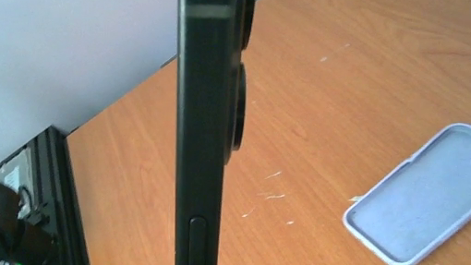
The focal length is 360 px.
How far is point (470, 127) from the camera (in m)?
0.339
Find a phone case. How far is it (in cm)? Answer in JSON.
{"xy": [435, 191], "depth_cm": 33.1}
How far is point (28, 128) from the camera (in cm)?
73.6
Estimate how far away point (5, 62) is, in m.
0.637
